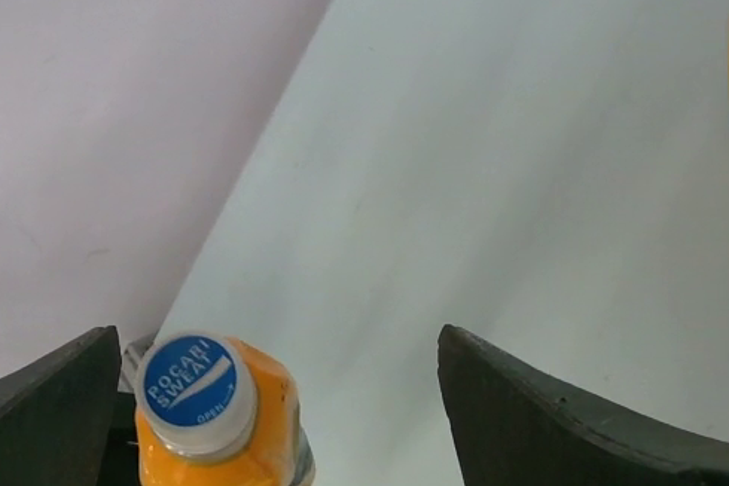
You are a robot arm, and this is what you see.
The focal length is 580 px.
Operator: In the image, does the dark blue label appear to the left of the gripper?
(1) Yes (2) No
Robot: (1) Yes
Operator: How must the dark blue label at <191, 372> translate in the camera frame (left/right, up/down, forward/back) to arrive where the yellow bottle at <223, 443> is?
(1) right by 0.9 centimetres, down by 2.1 centimetres, forward by 0.4 centimetres (2) right by 0.9 centimetres, up by 2.1 centimetres, forward by 0.4 centimetres
Robot: (1) right by 0.9 centimetres, down by 2.1 centimetres, forward by 0.4 centimetres
